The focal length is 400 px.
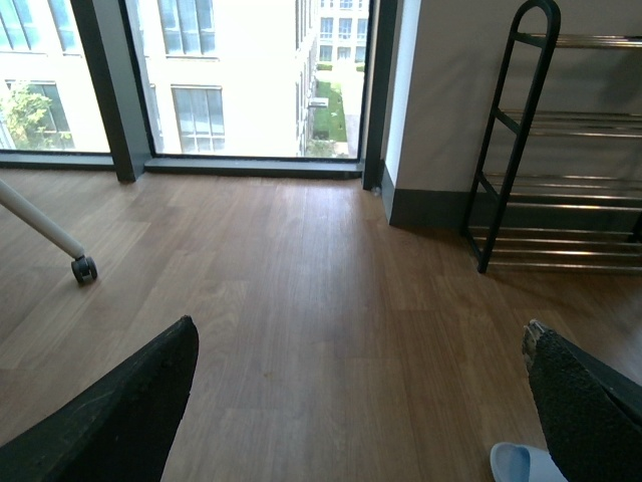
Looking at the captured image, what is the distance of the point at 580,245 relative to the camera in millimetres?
1060

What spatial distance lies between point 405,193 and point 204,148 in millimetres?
906

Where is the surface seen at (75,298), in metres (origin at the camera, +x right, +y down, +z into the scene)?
(-0.527, 0.112, 0.855)

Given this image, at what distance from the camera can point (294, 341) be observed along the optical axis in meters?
0.753

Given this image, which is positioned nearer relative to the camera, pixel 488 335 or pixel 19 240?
pixel 488 335

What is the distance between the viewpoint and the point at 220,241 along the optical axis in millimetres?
1070

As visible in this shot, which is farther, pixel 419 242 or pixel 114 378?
pixel 419 242

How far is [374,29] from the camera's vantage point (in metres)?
1.195

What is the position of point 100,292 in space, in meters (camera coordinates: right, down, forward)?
(-0.482, 0.101, 0.872)

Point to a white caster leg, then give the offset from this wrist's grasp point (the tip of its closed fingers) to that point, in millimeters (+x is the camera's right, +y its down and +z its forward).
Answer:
[60, 241], offset (-592, -33, 790)

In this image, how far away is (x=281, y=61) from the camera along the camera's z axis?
141.5 cm

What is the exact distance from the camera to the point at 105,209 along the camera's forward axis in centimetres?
123.9

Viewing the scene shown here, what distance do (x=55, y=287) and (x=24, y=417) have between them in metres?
0.352

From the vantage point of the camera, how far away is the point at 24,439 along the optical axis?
0.061 m

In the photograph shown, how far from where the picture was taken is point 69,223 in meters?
1.160

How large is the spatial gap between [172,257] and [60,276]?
0.817 feet

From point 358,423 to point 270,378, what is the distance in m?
0.167

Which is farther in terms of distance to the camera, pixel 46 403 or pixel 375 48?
pixel 375 48
